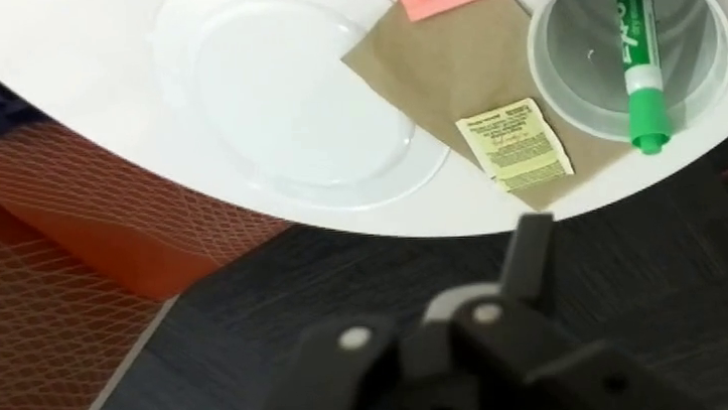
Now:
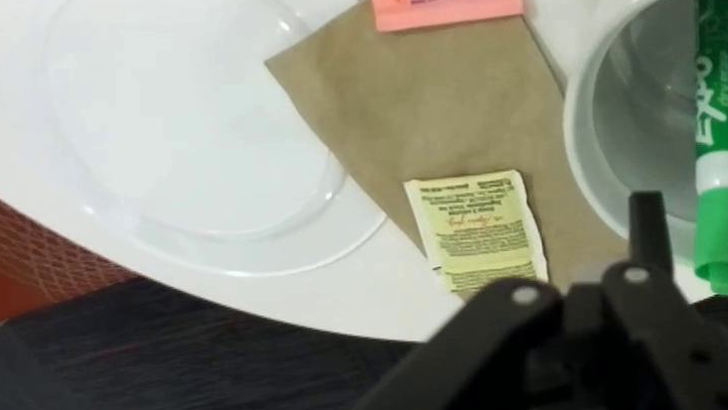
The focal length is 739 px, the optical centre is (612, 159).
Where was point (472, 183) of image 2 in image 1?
[502, 113]
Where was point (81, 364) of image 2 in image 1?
[244, 318]
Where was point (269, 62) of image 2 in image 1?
[343, 58]
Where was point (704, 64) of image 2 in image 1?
[621, 9]
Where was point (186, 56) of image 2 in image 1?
[288, 65]
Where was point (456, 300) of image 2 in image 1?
[512, 198]
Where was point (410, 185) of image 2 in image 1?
[460, 123]
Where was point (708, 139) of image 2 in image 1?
[628, 59]
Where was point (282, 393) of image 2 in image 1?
[411, 314]
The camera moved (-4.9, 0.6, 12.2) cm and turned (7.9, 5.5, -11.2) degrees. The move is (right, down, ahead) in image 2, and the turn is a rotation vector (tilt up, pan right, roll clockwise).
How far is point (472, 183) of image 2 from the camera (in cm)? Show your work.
In image 1: (502, 113)
Lens distortion: small
Corrected for the turn = (502, 113) rotated by (-7.9, -5.5, 11.2) degrees = (430, 187)
Parallax in x = 430 - 472 = -42 px
Pixels from centre = 430 - 612 = -182 px
Depth = (focal length × move right - pixels from centre × move ahead) / parallax = (739 × (-4.9) - (-182) × 12.2) / (-42) = (-3621.1 - (-2220.4)) / (-42) = -1400.7 / (-42) = 33.4 cm
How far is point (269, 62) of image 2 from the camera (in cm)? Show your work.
In image 1: (343, 58)
Lens distortion: small
Corrected for the turn = (343, 58) rotated by (-7.9, -5.5, 11.2) degrees = (280, 100)
Parallax in y = 100 - 62 = 38 px
Pixels from centre = 100 - 159 = -59 px
Depth = (focal length × move down - pixels from centre × move ahead) / parallax = (739 × 0.6 - (-59) × 12.2) / 38 = (443.4 - (-719.8)) / 38 = 1163.2 / 38 = 30.6 cm
